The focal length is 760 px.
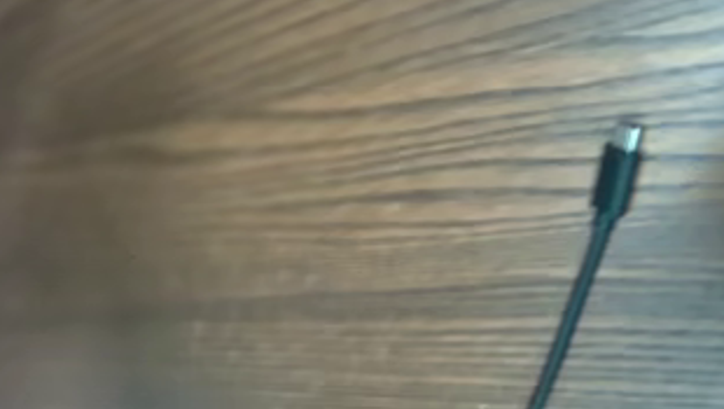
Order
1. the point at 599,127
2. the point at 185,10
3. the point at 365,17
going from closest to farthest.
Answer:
the point at 599,127 < the point at 365,17 < the point at 185,10

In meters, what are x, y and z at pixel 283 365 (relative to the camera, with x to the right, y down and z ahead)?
(-0.029, 0.064, 0.306)

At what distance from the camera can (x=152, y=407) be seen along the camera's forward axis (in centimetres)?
35.3

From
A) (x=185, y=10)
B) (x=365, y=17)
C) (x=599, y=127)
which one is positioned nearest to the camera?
(x=599, y=127)

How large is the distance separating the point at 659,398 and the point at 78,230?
0.844 feet

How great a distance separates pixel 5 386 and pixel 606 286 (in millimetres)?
318

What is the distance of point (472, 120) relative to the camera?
9.53 inches

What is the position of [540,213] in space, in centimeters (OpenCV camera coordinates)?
(5.7, 0.3, 23.6)

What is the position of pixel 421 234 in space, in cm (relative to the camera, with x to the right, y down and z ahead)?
(2.1, 1.0, 26.1)

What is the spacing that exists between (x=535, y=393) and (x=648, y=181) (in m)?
0.082

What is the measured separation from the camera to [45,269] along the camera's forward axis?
14.68 inches

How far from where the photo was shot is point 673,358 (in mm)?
221

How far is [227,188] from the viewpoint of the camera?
0.995 feet

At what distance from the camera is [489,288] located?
25.0cm

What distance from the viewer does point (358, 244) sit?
27.5cm

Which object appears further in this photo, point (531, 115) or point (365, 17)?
point (365, 17)

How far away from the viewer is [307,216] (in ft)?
0.936

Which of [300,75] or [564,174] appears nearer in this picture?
[564,174]

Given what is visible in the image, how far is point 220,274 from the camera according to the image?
1.030ft

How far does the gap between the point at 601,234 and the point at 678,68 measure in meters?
0.055

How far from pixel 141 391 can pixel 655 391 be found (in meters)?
0.229

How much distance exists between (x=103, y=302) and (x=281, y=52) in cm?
15.2

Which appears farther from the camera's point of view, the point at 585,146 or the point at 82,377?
the point at 82,377
